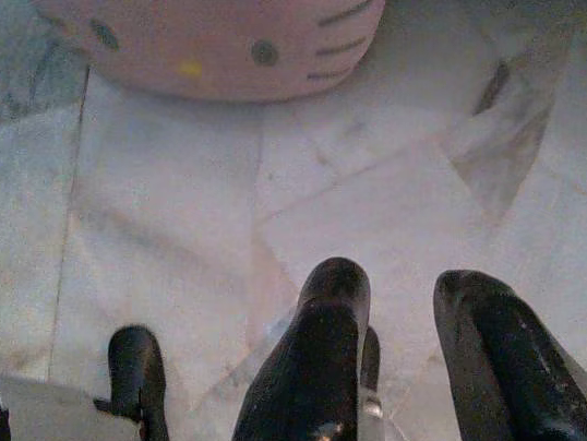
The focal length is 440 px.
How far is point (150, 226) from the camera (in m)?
0.638
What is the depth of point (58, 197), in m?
0.640
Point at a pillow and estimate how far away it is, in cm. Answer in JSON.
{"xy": [211, 43], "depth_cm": 49.1}
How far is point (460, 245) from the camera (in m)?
0.648
